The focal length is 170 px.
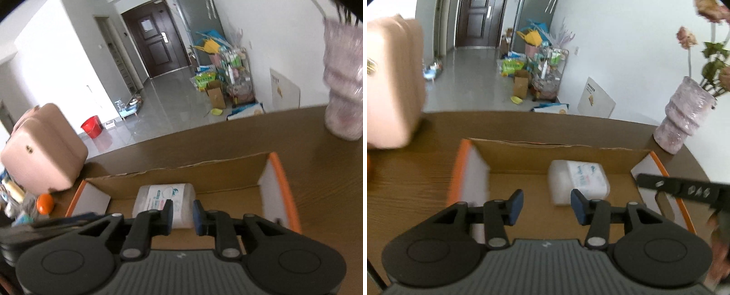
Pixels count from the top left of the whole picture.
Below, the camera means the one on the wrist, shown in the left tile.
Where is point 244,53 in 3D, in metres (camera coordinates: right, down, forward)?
(0.624, -1.113, 1.364)

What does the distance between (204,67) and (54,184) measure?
256.9 centimetres

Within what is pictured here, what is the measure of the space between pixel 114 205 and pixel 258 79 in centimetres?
163.0

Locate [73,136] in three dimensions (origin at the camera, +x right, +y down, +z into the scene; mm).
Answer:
(-314, -80, 410)

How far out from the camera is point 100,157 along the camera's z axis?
477mm

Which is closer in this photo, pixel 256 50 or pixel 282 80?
pixel 282 80

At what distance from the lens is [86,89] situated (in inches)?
86.40

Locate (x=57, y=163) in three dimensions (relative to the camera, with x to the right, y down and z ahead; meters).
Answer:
(-0.316, -0.002, 0.342)

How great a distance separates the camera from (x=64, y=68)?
1.875 meters

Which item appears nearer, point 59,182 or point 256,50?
point 59,182

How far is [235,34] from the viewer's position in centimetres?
147.3

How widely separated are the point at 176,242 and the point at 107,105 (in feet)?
9.020

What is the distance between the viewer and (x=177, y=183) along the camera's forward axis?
0.257 meters

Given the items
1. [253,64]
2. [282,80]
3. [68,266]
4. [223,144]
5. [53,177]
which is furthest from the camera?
[253,64]

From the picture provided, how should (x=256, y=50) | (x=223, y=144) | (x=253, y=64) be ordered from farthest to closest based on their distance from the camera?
(x=253, y=64) → (x=256, y=50) → (x=223, y=144)

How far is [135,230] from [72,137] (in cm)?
45.6

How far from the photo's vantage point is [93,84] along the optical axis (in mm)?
2156

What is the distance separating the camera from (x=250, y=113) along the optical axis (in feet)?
3.844

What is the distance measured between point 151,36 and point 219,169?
4.535m

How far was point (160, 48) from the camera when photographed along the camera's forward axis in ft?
11.704

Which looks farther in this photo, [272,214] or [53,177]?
[53,177]

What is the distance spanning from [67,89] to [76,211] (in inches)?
113.37

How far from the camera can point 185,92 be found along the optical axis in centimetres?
262.9
